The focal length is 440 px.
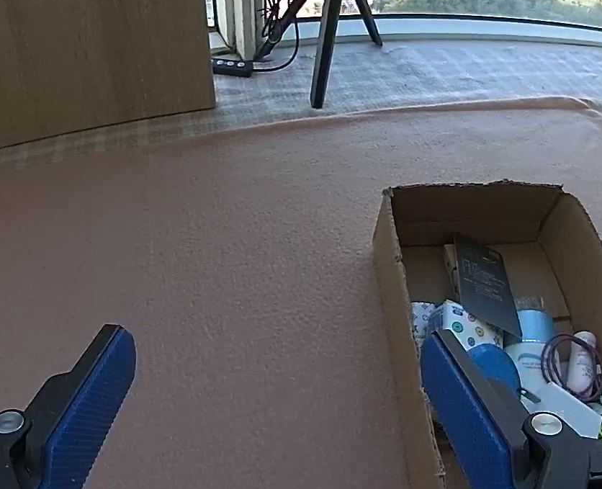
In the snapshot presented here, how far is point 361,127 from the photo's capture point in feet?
1.495

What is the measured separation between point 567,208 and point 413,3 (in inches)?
18.05

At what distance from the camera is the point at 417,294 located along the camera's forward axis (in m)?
0.322

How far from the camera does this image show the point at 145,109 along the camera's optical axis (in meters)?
0.452

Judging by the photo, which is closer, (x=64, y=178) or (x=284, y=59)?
(x=64, y=178)

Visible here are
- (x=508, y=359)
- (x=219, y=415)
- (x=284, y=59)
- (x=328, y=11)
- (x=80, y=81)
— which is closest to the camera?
(x=508, y=359)

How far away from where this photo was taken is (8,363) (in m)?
0.272

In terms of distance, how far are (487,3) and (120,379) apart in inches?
31.09

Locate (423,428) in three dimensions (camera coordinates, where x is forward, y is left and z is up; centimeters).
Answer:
(22.1, -6.7, -10.1)

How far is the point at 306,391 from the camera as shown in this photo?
11.07 inches

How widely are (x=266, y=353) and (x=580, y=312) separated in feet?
0.801

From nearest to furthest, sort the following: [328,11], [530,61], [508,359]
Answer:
[508,359]
[328,11]
[530,61]

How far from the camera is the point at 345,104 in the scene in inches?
19.24

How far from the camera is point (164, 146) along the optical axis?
0.427 m

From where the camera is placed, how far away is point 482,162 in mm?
431

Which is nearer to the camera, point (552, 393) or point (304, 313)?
point (552, 393)

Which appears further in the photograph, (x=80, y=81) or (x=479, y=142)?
(x=479, y=142)

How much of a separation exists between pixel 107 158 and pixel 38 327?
0.644ft

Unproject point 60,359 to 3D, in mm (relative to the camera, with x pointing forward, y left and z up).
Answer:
(280, 172, -87)

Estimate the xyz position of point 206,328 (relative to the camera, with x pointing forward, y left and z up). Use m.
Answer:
(0.306, 0.067, -0.060)

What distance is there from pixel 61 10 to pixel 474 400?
0.470 meters

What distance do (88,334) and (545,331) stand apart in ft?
1.074

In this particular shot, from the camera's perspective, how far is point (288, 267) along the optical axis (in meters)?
0.342
